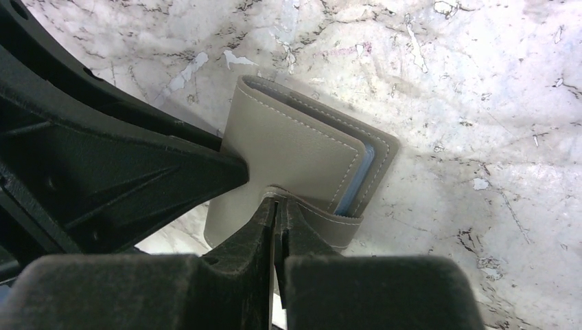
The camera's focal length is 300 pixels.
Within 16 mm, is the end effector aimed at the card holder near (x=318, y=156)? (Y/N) N
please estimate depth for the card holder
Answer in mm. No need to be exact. approximately 133 mm
